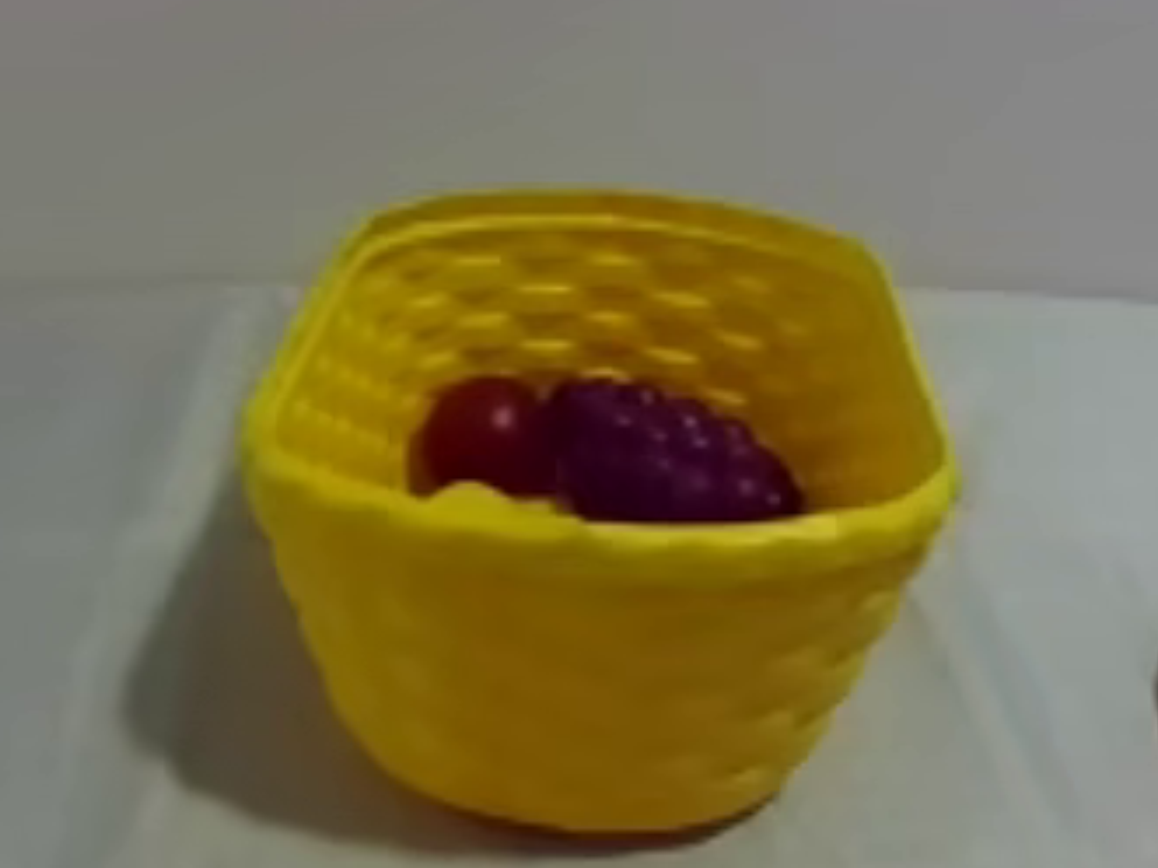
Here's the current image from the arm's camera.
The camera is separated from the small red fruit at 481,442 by 47.9 centimetres.
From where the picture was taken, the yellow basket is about 32.6 centimetres away.
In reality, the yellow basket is 16.9 centimetres wide.
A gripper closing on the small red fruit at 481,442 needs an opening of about 4.5 centimetres.
